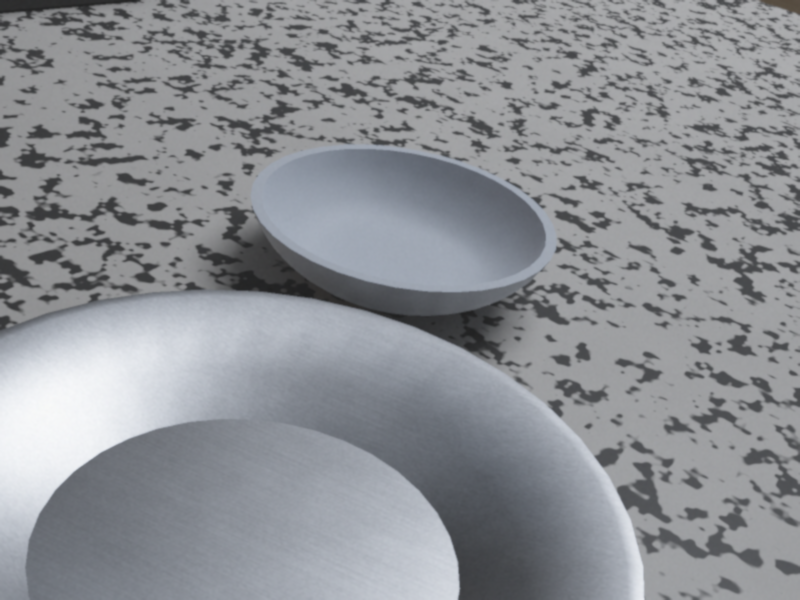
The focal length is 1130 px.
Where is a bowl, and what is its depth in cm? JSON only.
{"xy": [401, 228], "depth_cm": 34.2}
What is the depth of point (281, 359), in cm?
26.1
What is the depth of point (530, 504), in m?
0.231
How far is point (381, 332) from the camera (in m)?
0.268
